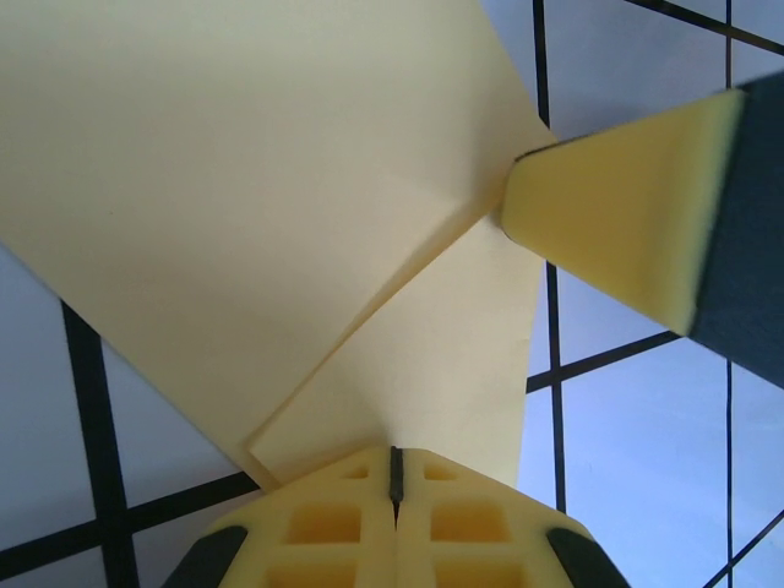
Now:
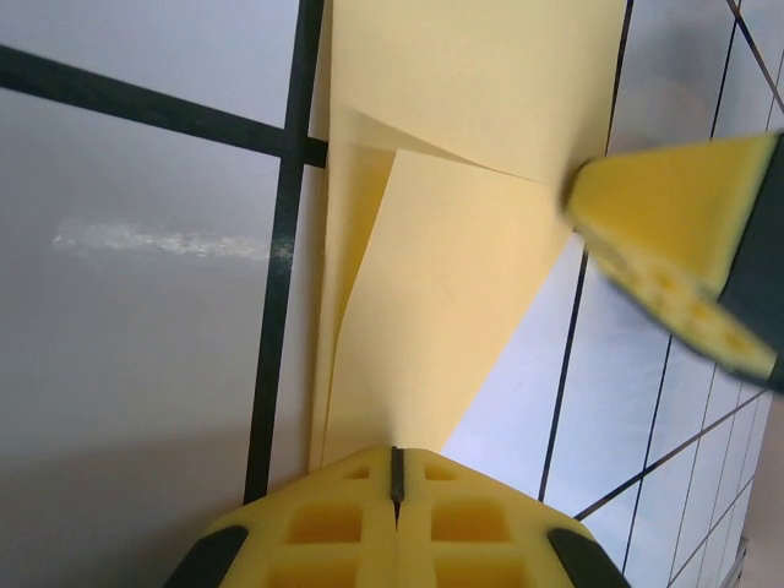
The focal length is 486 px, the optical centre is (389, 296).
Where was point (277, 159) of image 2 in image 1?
[98, 547]
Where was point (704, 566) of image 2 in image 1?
out of view
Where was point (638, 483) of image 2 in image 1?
[726, 578]
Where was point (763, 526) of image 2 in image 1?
out of view
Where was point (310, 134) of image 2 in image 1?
[131, 503]
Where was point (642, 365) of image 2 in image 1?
[689, 461]
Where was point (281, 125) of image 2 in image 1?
[92, 516]
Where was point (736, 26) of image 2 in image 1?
[731, 41]
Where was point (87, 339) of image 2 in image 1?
out of view
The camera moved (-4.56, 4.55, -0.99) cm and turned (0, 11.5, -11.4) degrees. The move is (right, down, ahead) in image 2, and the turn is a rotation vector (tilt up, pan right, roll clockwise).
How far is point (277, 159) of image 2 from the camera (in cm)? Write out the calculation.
In image 1: (98, 547)
Lens distortion: small
Corrected for the turn = (98, 547) rotated by (0, -11.5, 11.4) degrees = (-110, 507)
Shift in x = -110 − 277 = -387 px
Pixels from centre = -110 − 389 = -499 px
Depth = (focal length × move right − pixels from centre × move ahead) / shift = (486 × (-4.56) − (-499) × (-0.99)) / (-387) = (-2216.16 − 494.01) / (-387) = -2710.17 / (-387) = 7.0 cm
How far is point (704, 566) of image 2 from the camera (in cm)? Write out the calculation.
In image 1: out of view, so can't triangulate
Depth ≈ 38.6 cm
